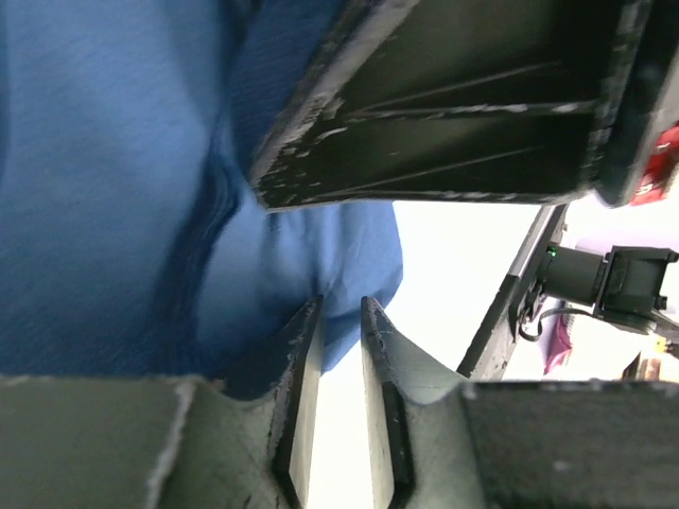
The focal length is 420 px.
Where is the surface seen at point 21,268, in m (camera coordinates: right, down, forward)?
(-0.061, 0.002, 0.077)

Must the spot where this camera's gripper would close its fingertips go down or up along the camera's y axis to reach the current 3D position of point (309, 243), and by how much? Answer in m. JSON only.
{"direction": "up", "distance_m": 0.023}

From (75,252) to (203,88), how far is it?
0.155 ft

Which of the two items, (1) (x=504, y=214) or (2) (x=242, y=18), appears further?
(1) (x=504, y=214)

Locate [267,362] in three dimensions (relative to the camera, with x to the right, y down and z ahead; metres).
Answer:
(-0.016, 0.022, 0.088)

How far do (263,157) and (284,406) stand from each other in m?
0.060

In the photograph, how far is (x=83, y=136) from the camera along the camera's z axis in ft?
0.263

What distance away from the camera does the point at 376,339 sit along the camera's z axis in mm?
102

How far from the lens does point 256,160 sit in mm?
104

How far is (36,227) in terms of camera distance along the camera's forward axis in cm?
7.8

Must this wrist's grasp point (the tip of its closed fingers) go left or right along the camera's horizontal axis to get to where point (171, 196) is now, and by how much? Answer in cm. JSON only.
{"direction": "left", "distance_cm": 3.9}

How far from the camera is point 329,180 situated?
105 millimetres

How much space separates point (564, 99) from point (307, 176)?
58mm

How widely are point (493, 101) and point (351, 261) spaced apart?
0.086m

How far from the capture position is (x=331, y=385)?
18.2 centimetres

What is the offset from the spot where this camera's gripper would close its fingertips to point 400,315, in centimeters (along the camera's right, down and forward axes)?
(3.3, 1.4, 7.6)

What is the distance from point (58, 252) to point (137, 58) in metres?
0.043

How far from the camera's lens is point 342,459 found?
0.210 meters

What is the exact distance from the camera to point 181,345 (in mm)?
111

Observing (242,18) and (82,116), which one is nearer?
(82,116)

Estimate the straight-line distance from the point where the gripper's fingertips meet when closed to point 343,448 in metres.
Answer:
0.098

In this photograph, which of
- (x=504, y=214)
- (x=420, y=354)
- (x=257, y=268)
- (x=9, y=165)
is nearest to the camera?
(x=9, y=165)

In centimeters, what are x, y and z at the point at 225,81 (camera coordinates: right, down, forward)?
(-2.9, -4.4, 10.3)

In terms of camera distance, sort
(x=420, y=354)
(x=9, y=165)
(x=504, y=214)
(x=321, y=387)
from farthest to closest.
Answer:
(x=504, y=214) → (x=321, y=387) → (x=420, y=354) → (x=9, y=165)

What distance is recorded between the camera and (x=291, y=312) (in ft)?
0.464

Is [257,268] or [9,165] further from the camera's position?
[257,268]

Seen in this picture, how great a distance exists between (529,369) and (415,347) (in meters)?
0.717
